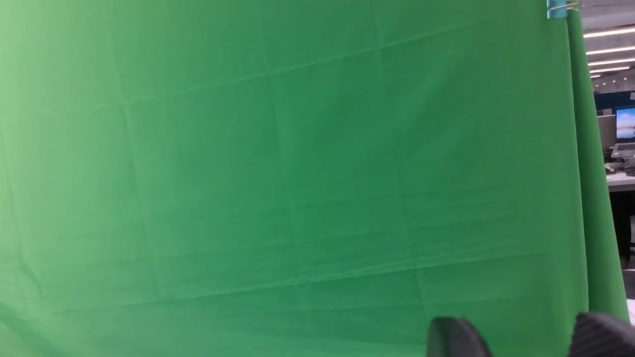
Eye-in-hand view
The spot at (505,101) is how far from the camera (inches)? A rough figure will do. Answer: 23 in
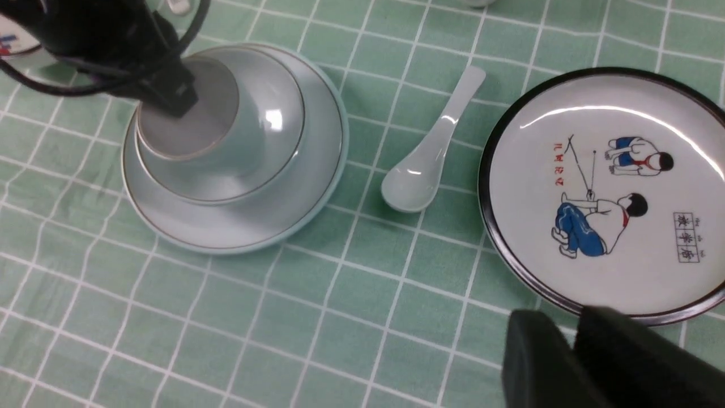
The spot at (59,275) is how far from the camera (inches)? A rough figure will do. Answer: 16 in
